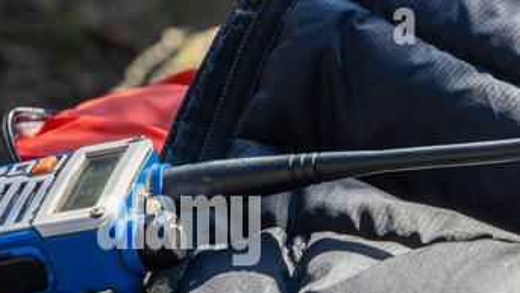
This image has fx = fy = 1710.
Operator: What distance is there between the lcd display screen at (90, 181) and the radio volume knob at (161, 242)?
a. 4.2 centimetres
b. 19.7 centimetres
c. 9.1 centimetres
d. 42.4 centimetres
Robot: a
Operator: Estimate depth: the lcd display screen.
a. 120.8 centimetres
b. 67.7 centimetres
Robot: b
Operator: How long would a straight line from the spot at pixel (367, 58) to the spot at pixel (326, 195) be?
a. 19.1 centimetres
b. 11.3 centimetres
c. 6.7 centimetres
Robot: c
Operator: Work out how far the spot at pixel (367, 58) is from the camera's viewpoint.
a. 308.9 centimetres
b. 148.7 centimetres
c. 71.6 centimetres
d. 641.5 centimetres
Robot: c
